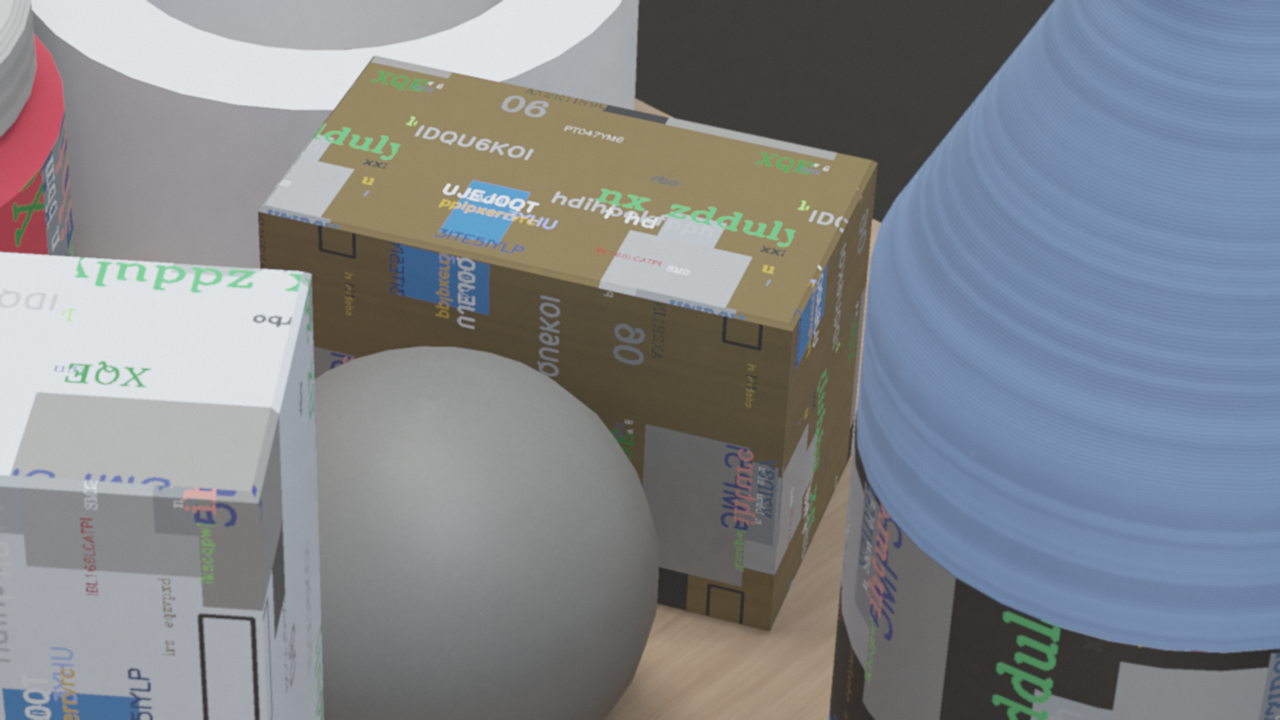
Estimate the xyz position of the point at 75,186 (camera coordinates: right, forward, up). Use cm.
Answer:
(-10.0, 62.8, 3.1)

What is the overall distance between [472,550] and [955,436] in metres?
0.135

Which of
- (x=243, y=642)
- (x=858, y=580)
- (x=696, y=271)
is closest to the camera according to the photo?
(x=243, y=642)

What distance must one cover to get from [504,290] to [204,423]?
0.186 meters

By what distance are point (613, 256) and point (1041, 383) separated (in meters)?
0.185

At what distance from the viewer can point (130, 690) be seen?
0.367 metres

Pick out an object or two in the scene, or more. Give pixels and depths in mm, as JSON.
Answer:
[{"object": "ball", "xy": [475, 543], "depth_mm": 492}]

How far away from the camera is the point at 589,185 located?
556 mm

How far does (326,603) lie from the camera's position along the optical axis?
1.620ft

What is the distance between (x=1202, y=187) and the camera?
354 mm

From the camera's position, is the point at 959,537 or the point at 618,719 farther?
the point at 618,719

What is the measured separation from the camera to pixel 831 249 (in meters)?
0.546

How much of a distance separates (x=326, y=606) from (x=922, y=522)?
0.135 metres

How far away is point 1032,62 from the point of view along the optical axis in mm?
368

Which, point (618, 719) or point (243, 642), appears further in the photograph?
point (618, 719)

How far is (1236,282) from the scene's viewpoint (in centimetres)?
35.5

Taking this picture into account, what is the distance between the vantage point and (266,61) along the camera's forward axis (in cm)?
60.6

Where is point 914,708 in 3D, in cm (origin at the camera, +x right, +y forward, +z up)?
(3.1, 39.6, -3.9)
